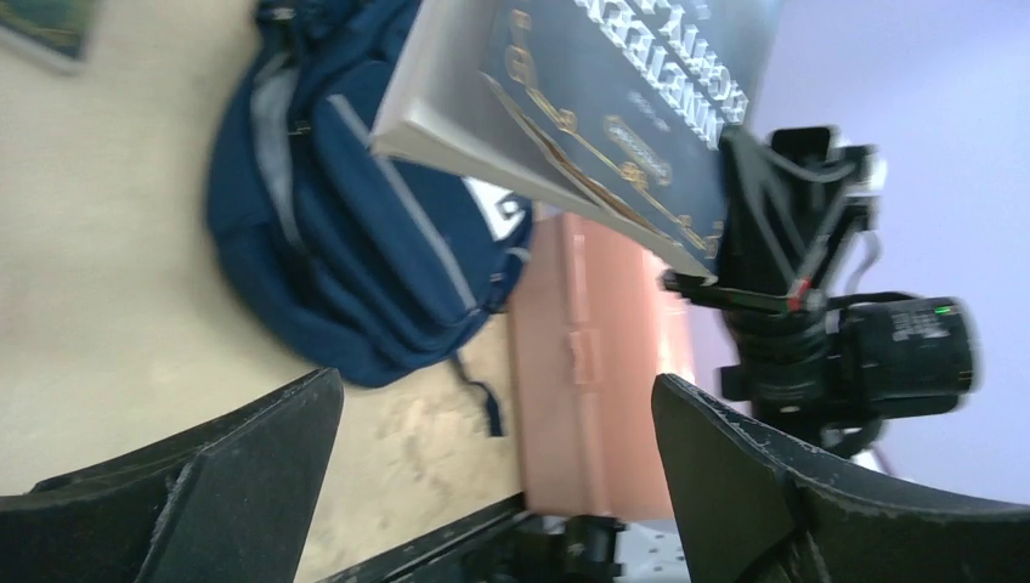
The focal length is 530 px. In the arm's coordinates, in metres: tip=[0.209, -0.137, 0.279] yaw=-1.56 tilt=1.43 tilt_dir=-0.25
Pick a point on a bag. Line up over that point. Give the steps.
Bag: at (373, 254)
Where the gripper would land: (26, 445)
Offset right in the picture ≈ 0.158 m
Offset up in the picture ≈ 0.174 m
Picture right, in the arm's axes = (cos(yaw), sin(yaw)) = (cos(-1.56), sin(-1.56)) = (0.011, -1.000)
Picture up, in the arm's axes = (-sin(yaw), cos(yaw)) = (1.000, 0.011)
Move = offset right × picture right + offset up × picture up = 0.158 × (0.011, -1.000) + 0.174 × (1.000, 0.011) = (0.176, -0.156) m
Target = tip + move = (0.209, -0.137) + (0.176, -0.156) = (0.385, -0.293) m
Distance to move = √(0.176² + (-0.156)²) = 0.235 m
Lined up before moving (within 0.02 m)? 0.235 ≥ 0.02, so no
